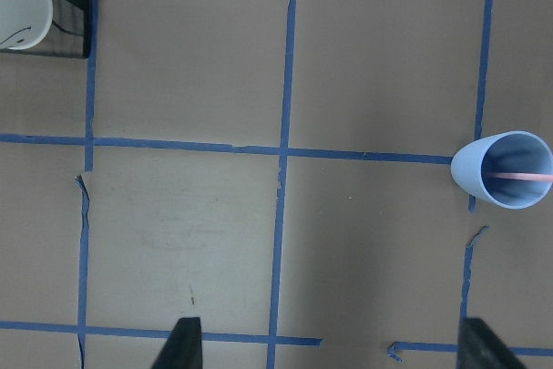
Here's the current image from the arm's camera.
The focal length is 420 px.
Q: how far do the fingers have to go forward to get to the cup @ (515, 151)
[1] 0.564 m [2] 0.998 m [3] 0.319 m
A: 3
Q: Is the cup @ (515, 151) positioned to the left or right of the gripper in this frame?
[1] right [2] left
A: 1
